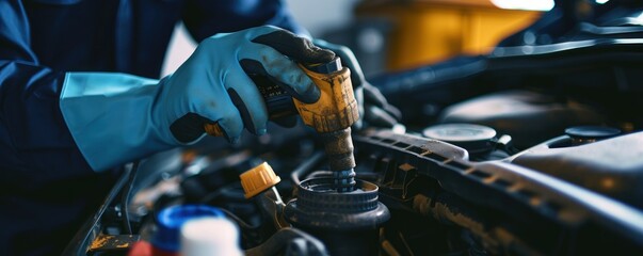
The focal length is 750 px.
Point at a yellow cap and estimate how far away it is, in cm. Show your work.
Pixel: (258, 179)
Edge pixels: (243, 187), (274, 172)
Span in the image = √((274 − 243)² + (187 − 172)²) = 34 px
Real span ≈ 3.3 cm
Distance = focal length × real span ÷ span in the image = 750 × 3.3 ÷ 34 = 72.8 cm
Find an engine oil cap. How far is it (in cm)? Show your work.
Pixel: (463, 136)
Edge pixels: (423, 130), (492, 141)
Span in the image = √((492 − 423)² + (141 − 130)²) = 70 px
Real span ≈ 7.5 cm
Distance = focal length × real span ÷ span in the image = 750 × 7.5 ÷ 70 = 80.4 cm
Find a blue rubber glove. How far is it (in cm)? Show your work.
Pixel: (186, 97)
Edge pixels: (70, 131), (331, 52)
Span in the image = √((331 − 70)² + (131 − 52)²) = 273 px
Real span ≈ 28.9 cm
Distance = focal length × real span ÷ span in the image = 750 × 28.9 ÷ 273 = 79.4 cm
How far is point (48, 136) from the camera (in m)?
0.806
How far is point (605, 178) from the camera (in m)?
0.600
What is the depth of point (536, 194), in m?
0.580
